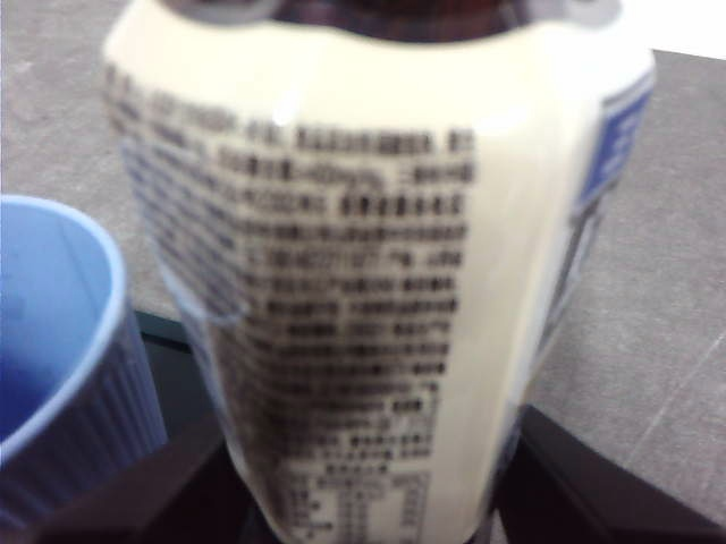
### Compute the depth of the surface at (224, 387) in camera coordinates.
6.5 centimeters.

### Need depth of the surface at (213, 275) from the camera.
5.3 centimeters.

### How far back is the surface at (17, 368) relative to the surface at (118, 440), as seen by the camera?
4.3 centimeters.

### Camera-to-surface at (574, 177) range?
5.0 centimeters.

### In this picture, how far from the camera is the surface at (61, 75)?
39.5 centimeters.

